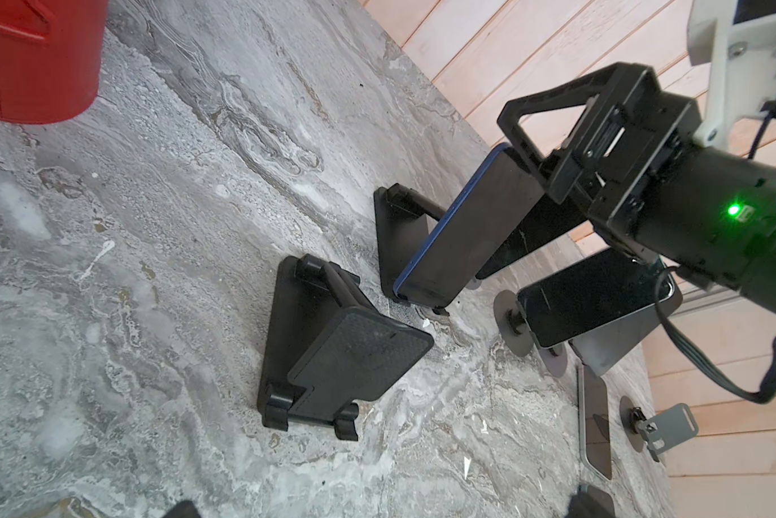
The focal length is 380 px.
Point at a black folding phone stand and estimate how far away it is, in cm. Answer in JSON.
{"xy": [342, 352], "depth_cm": 22.0}
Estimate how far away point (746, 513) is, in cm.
63.8
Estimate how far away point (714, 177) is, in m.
0.19
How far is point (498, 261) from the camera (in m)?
0.40
